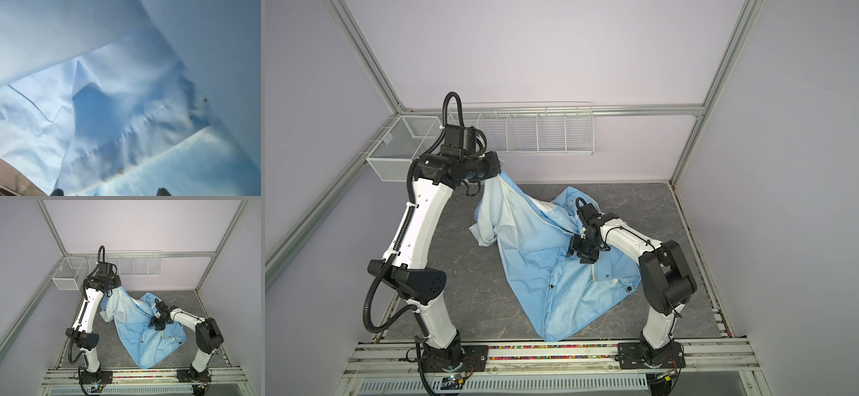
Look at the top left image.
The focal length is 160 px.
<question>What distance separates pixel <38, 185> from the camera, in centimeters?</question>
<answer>Estimated at 24.1 centimeters.</answer>
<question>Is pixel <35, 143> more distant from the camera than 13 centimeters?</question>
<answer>Yes.</answer>
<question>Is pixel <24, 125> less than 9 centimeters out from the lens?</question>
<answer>No.</answer>
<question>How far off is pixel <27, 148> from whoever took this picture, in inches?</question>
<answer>7.7 inches.</answer>
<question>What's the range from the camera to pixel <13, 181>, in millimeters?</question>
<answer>Pixel <13, 181> sits about 350 millimeters away.</answer>
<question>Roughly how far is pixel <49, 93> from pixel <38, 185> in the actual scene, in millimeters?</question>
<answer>Straight line: 183 millimeters.</answer>
